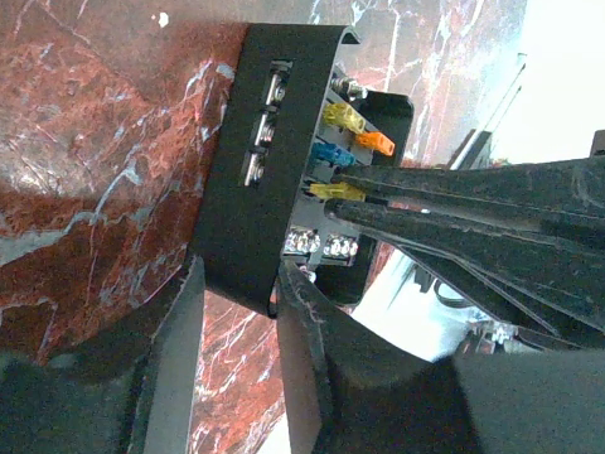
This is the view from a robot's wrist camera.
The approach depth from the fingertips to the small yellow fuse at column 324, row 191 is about 2 cm.
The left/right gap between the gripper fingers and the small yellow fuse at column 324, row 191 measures 3 cm to the right.
